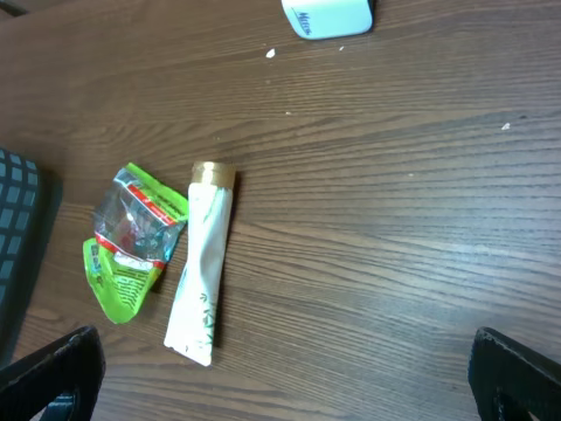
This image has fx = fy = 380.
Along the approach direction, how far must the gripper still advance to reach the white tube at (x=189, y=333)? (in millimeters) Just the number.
238
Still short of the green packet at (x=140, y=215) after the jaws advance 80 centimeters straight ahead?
no
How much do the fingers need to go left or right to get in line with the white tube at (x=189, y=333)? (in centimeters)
10.2 left
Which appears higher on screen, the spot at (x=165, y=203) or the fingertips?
the spot at (x=165, y=203)
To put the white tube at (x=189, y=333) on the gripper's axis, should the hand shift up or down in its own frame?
down
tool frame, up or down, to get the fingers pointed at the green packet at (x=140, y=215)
down
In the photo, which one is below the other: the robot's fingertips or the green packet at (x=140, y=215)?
the robot's fingertips
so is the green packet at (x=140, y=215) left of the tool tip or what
yes
